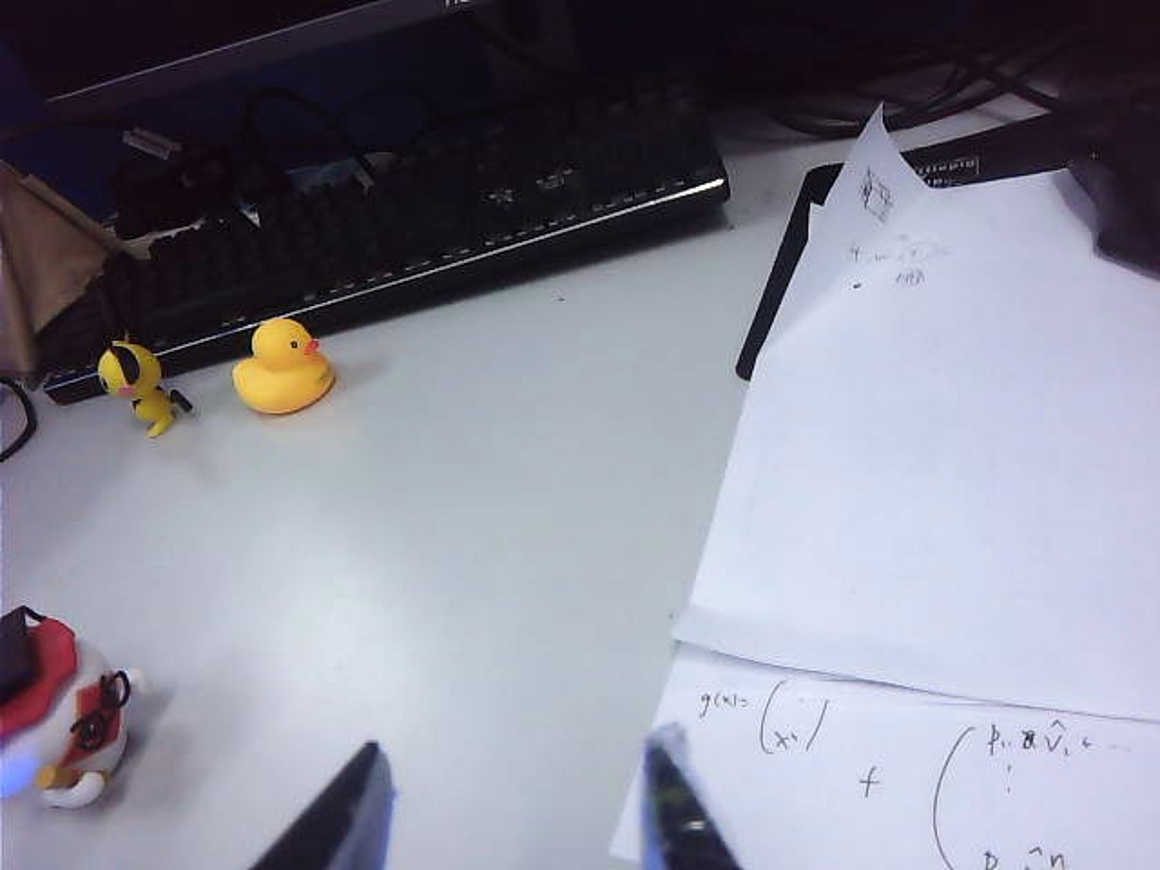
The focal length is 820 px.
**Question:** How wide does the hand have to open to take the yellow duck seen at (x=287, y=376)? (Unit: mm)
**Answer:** Best guess: 48 mm.

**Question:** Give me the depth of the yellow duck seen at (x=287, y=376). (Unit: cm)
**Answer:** It's about 42.5 cm away.

